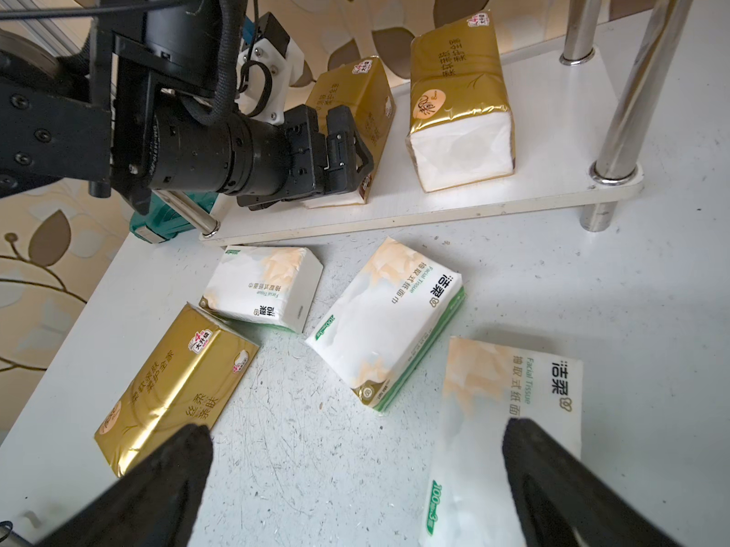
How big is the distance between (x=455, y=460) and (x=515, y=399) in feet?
0.187

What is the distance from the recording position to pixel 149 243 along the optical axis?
0.582m

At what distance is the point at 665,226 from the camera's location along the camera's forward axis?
295 mm

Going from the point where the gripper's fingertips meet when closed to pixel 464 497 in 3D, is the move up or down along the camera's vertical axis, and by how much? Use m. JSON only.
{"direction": "down", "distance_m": 0.086}

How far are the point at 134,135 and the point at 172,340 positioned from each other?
0.247 m

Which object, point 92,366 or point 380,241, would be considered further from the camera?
point 92,366

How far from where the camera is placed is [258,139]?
22.8cm

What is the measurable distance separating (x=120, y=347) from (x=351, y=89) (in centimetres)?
51.4

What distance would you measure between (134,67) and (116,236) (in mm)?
710

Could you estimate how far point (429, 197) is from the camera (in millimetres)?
317

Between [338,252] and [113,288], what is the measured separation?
0.486 meters

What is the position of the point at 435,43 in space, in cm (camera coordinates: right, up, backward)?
(6.8, 21.1, -30.0)

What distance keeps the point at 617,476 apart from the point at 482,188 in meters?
0.232

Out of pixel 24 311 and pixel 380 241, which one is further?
pixel 24 311

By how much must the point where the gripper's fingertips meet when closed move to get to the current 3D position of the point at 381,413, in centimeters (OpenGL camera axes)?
(1.9, -7.8, -20.5)

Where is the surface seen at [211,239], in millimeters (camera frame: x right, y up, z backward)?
(-220, 46, -425)

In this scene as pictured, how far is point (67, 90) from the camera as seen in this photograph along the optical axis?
0.466ft

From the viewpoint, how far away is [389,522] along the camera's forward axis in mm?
258

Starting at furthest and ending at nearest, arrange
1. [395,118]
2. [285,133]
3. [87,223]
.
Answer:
[87,223] → [395,118] → [285,133]

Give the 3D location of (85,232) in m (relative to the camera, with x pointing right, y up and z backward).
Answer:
(-0.608, 0.083, -0.632)

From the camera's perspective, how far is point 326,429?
311 millimetres

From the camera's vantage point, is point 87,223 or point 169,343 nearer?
point 169,343

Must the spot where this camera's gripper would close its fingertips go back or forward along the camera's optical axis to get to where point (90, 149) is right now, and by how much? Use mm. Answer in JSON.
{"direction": "forward", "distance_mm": 54}

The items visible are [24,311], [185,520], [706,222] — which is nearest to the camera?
[185,520]

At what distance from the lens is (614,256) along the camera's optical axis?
29.7cm

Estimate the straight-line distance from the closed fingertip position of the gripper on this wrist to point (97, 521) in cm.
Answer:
6.1

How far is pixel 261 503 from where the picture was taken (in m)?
0.298
